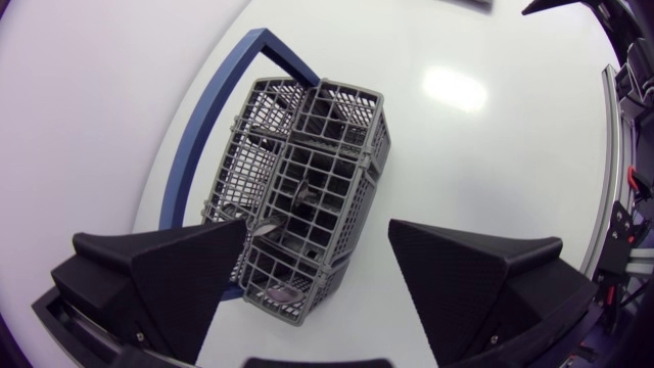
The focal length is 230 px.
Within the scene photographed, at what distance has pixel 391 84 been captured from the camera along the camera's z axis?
30.8 cm

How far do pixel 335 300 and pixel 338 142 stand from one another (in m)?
0.214

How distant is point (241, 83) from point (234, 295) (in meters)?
0.385

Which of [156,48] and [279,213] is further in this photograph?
[156,48]

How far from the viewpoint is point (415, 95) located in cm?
29.1

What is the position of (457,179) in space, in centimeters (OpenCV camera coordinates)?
(17.3, 1.6, 24.9)

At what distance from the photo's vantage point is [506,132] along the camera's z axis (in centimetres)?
23.1

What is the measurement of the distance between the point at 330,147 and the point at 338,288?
19.4 cm

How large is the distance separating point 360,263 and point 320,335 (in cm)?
12.8

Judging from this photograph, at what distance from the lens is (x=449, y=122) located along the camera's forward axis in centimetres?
26.7

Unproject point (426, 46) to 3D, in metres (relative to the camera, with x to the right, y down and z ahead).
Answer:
(0.171, -0.188, 0.298)

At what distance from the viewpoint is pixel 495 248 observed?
0.044 metres

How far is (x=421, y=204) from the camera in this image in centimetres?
26.0

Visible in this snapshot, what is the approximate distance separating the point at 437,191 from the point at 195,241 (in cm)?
26.7

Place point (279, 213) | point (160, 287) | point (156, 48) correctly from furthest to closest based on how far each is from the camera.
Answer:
1. point (156, 48)
2. point (279, 213)
3. point (160, 287)

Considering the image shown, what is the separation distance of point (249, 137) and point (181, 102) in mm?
426

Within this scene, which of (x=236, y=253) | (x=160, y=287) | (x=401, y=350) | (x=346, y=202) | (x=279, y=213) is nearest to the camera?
(x=160, y=287)

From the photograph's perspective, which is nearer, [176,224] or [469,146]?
[176,224]

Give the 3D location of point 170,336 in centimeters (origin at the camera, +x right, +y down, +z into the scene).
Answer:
(-4.4, 5.1, 4.4)

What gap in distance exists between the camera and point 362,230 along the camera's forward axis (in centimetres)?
28.1

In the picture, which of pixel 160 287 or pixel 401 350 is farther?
pixel 401 350

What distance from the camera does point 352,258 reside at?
27.8 centimetres

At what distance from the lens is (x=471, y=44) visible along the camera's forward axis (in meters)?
0.270
